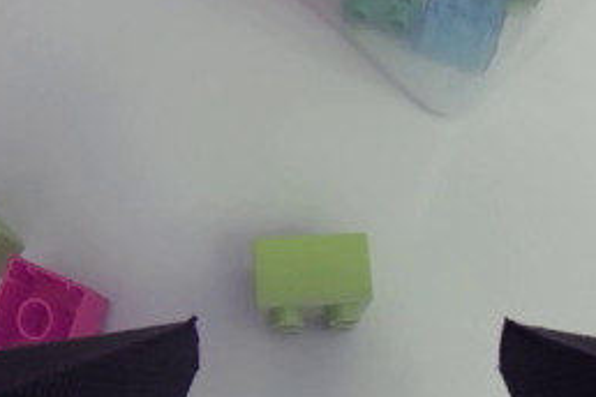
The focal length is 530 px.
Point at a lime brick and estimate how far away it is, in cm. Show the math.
Position in the image: (315, 280)
Endpoints: (252, 282), (370, 282)
Span in the image = 370 − 252 = 118 px
Real span ≈ 3.2 cm
Depth = focal length × real span ÷ span in the image = 530 × 3.2 ÷ 118 = 14.4 cm
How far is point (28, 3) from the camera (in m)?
0.20
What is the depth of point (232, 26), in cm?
20.5
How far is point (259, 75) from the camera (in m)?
0.20
